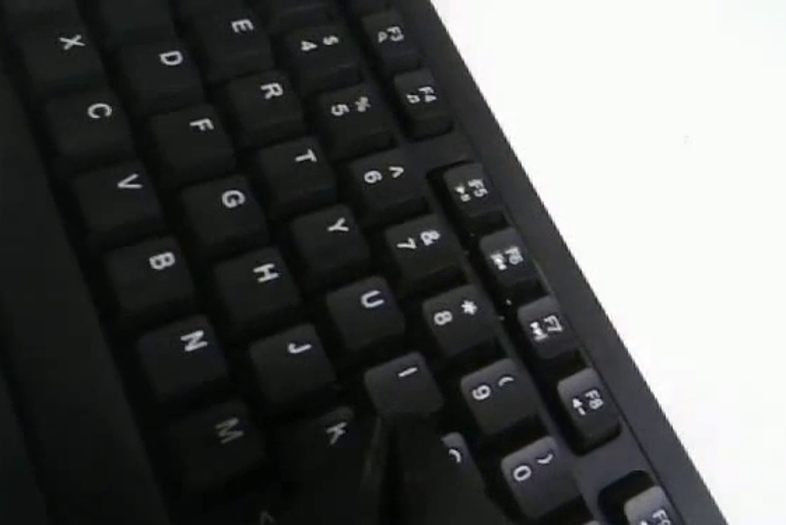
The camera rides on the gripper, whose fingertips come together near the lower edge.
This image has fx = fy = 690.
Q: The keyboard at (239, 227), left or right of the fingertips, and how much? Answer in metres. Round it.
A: Left 0.03 metres.
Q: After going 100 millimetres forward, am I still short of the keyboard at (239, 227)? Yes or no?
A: No.
